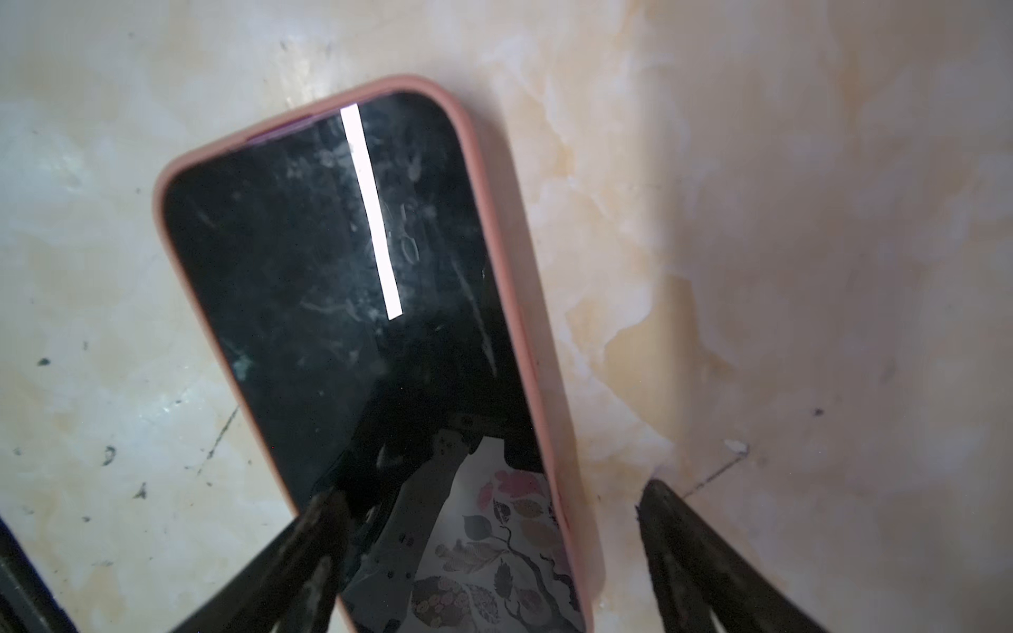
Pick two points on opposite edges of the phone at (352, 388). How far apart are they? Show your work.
True size ~ 7.3 cm
Endpoints: (248, 415), (527, 343)
Apparent size = sqrt((527 - 248)**2 + (415 - 343)**2) = 288 px
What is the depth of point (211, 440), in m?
0.106
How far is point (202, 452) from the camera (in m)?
0.107
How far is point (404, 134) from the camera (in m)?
0.071
